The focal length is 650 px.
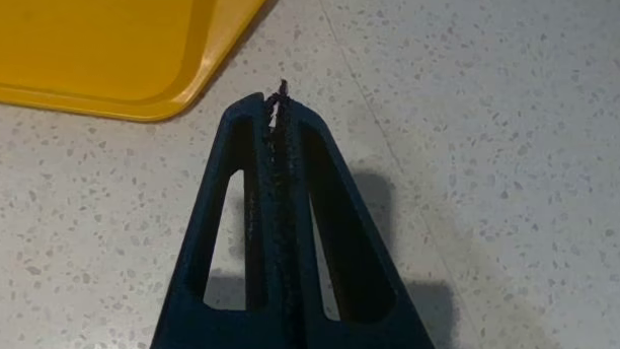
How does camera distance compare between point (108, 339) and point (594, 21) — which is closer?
point (108, 339)

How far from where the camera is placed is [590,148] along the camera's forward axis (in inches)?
12.21

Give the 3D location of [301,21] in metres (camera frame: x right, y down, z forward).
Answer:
(-0.005, -0.071, 0.308)

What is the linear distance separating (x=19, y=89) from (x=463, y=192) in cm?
19.9

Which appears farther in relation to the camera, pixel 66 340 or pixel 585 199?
pixel 585 199

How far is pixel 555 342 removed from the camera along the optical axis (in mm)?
293

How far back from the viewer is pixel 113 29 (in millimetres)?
288

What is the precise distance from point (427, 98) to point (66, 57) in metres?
0.164

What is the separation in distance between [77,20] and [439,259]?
192mm

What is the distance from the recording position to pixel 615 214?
0.307 metres

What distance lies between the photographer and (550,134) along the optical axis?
0.309 metres

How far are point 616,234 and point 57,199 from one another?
0.241 meters

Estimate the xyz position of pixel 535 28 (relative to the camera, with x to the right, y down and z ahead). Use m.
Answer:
(0.102, -0.067, 0.319)

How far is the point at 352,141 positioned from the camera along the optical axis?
296 mm

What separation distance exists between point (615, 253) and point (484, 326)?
0.066 metres

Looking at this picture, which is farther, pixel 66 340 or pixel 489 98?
pixel 489 98

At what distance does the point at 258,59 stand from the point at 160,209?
0.082 metres

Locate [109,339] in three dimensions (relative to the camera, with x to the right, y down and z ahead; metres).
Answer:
(-0.082, 0.068, 0.261)

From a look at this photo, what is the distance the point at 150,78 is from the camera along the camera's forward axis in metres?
0.286

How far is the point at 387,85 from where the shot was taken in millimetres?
306

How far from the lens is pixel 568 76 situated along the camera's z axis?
316mm
